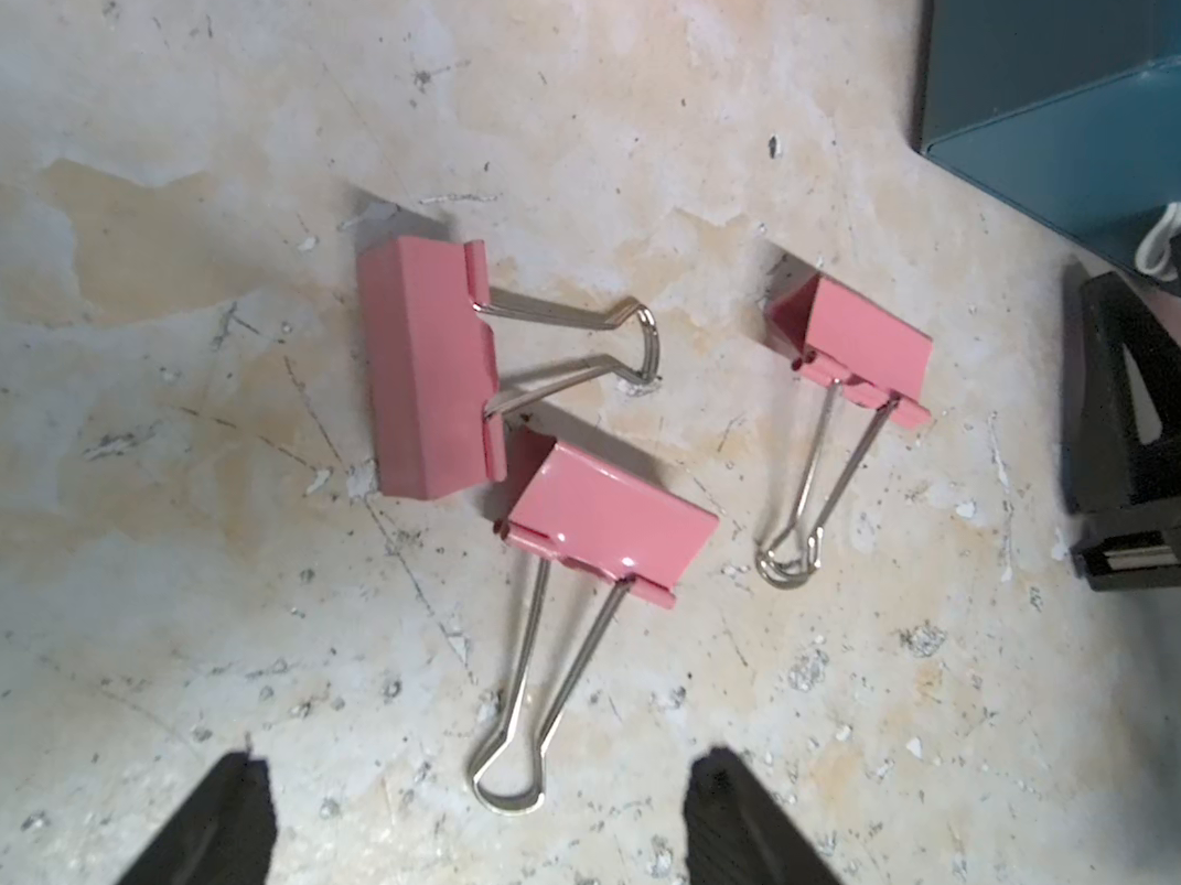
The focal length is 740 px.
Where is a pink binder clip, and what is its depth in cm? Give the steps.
Pixel: (594, 520)
Endpoints: (469, 780), (621, 470)
Span in pixels = √((621 − 469)² + (780 − 470)²) = 345 px
True span ≈ 7.5 cm
Distance = focal length × true span ÷ span in pixels = 740 × 7.5 ÷ 345 = 16.1 cm
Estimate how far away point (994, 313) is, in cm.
27.0
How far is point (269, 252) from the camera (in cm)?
15.6
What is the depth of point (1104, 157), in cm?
23.0
